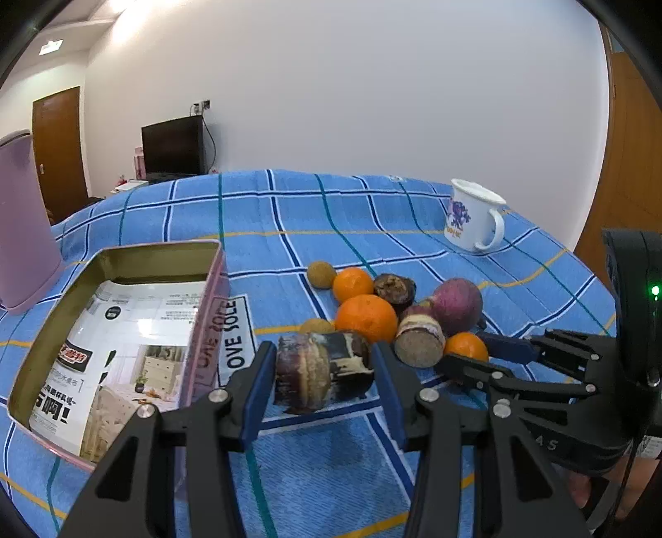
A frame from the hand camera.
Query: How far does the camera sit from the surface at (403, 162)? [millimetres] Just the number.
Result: 1125
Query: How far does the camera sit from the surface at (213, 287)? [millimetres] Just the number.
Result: 173
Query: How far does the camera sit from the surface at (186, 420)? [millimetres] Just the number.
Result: 65
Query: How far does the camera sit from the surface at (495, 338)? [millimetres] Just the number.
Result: 157
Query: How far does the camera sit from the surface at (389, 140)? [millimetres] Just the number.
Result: 1089
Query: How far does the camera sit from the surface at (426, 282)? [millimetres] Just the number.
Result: 266
